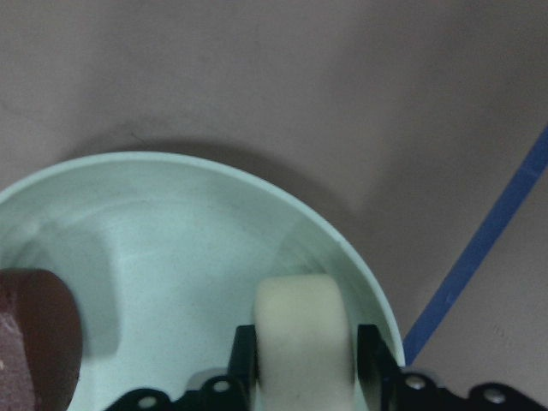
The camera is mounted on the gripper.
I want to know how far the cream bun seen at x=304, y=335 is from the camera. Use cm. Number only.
14.3
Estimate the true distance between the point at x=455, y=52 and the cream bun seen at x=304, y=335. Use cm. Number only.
12.1
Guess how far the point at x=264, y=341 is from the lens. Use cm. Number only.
14.3
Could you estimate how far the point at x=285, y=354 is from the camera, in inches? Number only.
5.6
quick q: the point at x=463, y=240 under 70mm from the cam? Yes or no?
no
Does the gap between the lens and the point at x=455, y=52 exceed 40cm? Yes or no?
no
